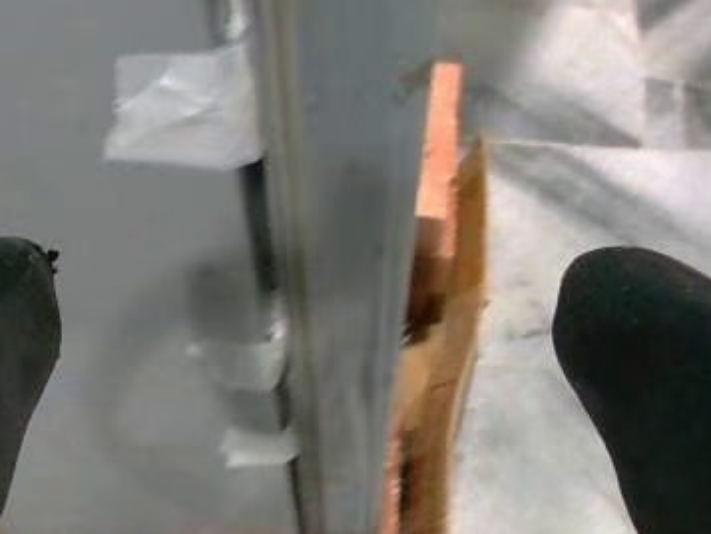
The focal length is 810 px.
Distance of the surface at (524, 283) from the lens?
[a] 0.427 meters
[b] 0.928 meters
[b] 0.928 meters
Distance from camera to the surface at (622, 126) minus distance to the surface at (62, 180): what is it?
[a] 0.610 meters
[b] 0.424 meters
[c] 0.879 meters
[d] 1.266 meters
[c] 0.879 meters
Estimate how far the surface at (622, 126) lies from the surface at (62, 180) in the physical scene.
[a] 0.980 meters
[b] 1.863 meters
[a] 0.980 meters
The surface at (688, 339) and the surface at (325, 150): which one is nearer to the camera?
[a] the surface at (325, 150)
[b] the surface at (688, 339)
[b] the surface at (688, 339)
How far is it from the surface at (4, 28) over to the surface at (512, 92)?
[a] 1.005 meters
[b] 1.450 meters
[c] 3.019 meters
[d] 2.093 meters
[a] 1.005 meters
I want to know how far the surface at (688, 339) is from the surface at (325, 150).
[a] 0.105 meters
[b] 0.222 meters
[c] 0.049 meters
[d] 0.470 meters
[a] 0.105 meters
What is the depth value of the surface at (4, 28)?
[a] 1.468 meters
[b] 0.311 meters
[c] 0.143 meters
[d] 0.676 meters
[c] 0.143 meters
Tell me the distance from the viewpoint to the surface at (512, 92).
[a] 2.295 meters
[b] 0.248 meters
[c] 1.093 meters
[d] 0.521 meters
[c] 1.093 meters
